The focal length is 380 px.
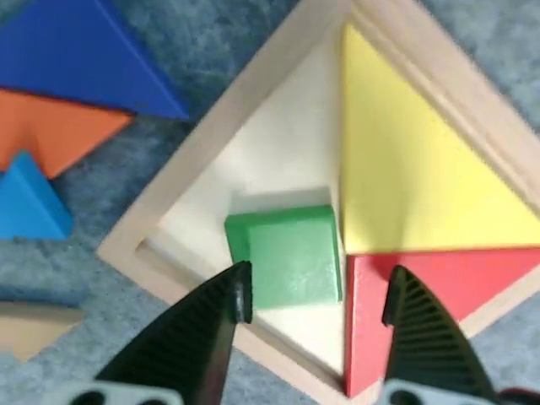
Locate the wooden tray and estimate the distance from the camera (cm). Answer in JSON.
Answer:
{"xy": [210, 127], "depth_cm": 10.9}

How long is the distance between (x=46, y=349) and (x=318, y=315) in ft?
0.36

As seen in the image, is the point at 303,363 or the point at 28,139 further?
the point at 303,363

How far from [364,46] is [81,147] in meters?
0.09

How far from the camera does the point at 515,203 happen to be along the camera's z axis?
116 millimetres

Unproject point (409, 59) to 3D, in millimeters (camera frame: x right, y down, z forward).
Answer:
(35, -38, 102)

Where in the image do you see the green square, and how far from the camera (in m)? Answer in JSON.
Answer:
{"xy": [292, 253], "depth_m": 0.123}

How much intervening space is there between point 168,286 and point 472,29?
0.12 metres

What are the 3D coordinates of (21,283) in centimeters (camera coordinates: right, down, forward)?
(-9.6, 3.0, 14.2)

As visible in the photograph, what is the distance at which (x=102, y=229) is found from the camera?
133 millimetres

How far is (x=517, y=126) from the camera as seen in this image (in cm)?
10.8

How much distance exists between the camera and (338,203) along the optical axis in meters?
0.12

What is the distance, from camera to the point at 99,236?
0.13m

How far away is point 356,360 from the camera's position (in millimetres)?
141

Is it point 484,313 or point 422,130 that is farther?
point 484,313

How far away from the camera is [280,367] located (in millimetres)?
146

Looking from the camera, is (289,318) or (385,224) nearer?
(385,224)

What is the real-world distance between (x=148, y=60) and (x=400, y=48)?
6.8 centimetres

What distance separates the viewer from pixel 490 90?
104mm
